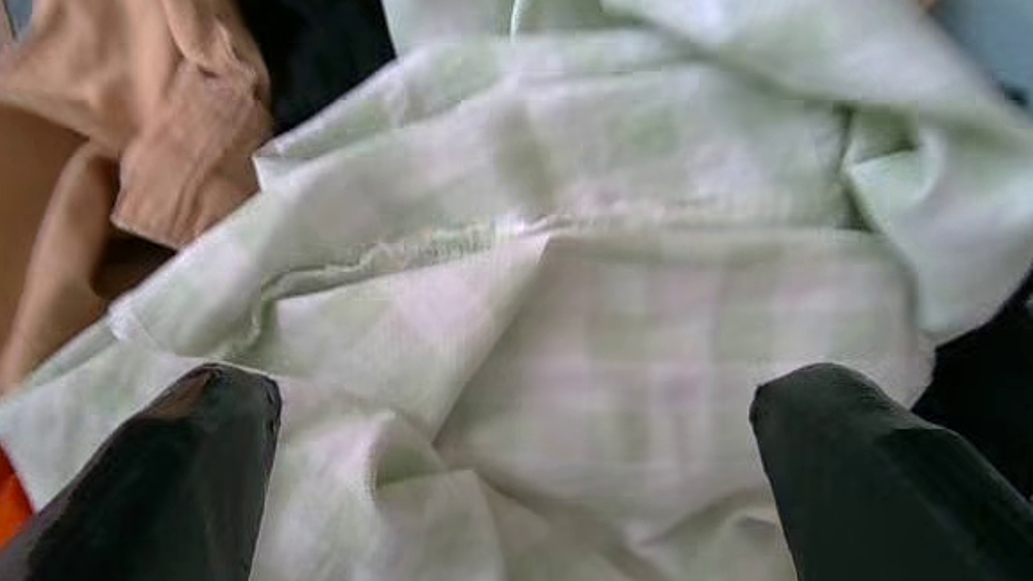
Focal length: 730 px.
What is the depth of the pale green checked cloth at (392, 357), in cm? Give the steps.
Physical size ≈ 19.4 cm
Opposite edges: (54, 357), (928, 357)
Size in the image = 928 − 54 = 874 px
Distance from the camera = focal length × physical size ÷ size in the image = 730 × 19.4 ÷ 874 = 16.2 cm
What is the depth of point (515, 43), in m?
0.15
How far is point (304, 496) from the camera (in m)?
0.14
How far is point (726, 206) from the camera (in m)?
0.15
